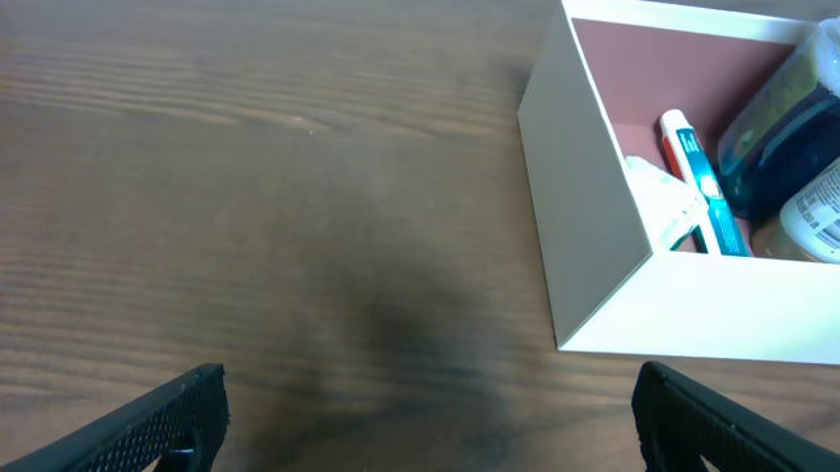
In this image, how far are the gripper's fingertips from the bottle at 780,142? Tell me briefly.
26.9 cm away.

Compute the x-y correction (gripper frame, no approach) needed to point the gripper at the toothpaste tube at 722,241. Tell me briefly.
You'd move 18.0 cm right and 4.2 cm down.

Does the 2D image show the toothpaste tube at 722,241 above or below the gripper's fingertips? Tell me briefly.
In the 2D image, the toothpaste tube at 722,241 is above the gripper's fingertips.

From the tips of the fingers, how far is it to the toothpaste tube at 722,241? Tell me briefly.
That's about 24.2 cm.

